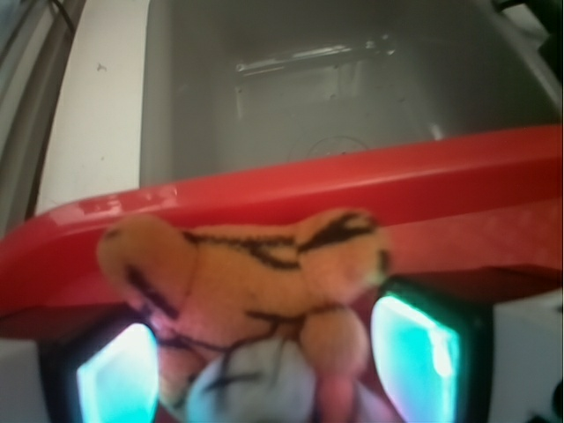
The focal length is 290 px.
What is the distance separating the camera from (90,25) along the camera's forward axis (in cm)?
15.0

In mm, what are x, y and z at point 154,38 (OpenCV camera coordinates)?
(-56, -87, 137)

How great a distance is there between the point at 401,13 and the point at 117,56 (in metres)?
0.163

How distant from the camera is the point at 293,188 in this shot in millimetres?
74

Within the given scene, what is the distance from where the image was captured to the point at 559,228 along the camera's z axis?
0.253ft

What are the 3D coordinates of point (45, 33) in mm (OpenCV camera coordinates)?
(-118, -97, 138)

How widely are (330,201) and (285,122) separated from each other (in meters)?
0.107

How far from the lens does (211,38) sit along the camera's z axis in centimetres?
17.0

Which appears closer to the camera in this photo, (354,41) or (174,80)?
(174,80)

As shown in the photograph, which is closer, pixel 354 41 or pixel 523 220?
pixel 523 220

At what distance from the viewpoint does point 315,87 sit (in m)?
0.177

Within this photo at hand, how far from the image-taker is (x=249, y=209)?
0.241 feet

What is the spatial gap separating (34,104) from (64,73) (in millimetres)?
22

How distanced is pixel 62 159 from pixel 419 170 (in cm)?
12.9

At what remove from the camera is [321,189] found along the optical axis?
0.073m

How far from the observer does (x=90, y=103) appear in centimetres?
12.4

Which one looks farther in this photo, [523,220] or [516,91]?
[516,91]
